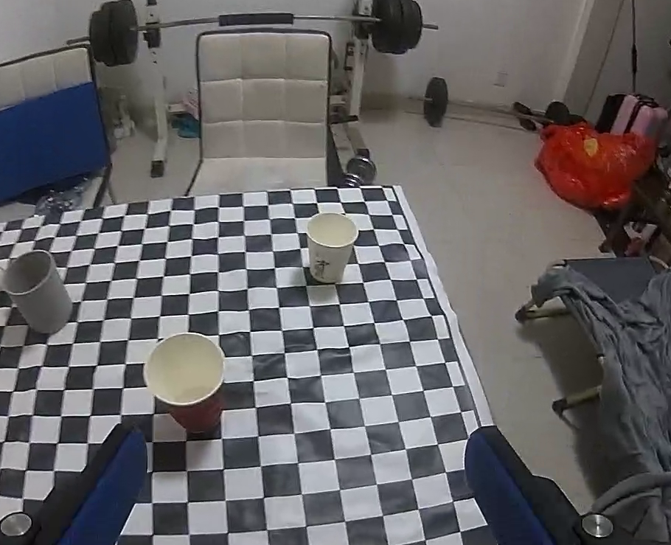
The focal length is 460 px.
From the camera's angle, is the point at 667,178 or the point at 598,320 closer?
the point at 598,320

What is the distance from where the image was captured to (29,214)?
122.8cm

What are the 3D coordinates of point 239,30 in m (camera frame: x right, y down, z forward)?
(-0.283, -0.753, 1.244)

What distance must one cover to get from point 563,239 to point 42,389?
224.9 centimetres

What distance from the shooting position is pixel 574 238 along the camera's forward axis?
2.123 meters

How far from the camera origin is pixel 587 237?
7.043 ft

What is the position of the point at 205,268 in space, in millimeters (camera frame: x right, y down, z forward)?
(-211, -9, 721)

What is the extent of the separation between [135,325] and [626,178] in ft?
7.931

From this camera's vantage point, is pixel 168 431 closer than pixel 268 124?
Yes

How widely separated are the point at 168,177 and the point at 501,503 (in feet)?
7.373

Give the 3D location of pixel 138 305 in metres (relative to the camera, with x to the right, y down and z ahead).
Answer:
(-0.303, 0.048, 0.656)

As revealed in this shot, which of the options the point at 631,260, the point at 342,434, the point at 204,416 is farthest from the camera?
the point at 631,260

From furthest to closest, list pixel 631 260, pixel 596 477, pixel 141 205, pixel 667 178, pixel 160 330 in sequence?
pixel 667 178 → pixel 631 260 → pixel 596 477 → pixel 141 205 → pixel 160 330

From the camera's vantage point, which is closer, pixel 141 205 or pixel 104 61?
pixel 141 205

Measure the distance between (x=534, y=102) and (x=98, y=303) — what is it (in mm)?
3203

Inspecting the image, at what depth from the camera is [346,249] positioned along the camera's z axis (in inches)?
26.29

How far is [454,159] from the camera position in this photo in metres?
2.459

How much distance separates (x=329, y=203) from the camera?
0.861 m

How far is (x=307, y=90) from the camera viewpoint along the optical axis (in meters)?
1.355

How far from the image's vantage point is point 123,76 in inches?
87.96

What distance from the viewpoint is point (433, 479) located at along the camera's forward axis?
1.707 feet

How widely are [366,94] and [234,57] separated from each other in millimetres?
1588

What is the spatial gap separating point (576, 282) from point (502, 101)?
1.938 metres
